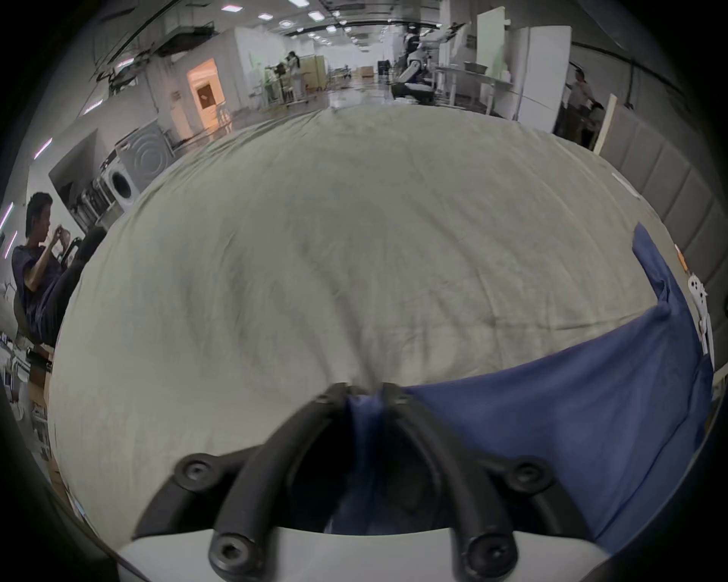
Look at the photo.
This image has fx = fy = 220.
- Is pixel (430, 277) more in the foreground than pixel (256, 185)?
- yes
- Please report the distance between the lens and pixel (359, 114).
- about 0.441 metres
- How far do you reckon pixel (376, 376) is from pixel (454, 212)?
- about 0.163 metres
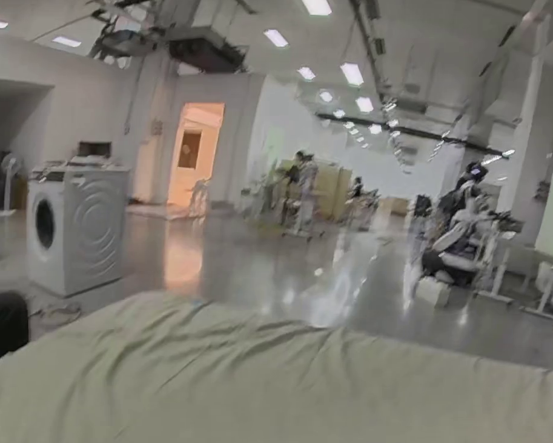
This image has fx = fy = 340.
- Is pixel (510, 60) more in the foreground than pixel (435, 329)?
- no
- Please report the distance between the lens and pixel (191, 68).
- about 7.592 metres
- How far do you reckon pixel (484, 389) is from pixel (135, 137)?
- about 7.741 metres
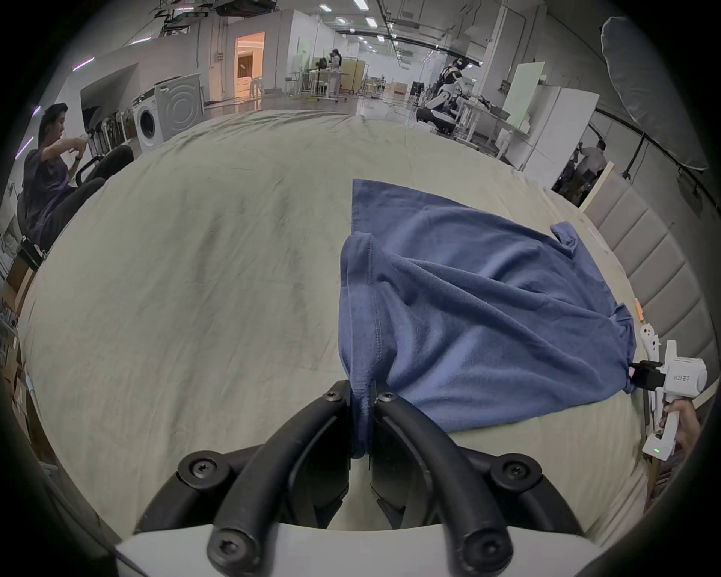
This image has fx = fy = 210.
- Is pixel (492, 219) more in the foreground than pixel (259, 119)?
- yes
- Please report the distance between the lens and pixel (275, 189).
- about 0.262 metres
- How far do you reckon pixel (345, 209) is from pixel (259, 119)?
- about 0.650 metres
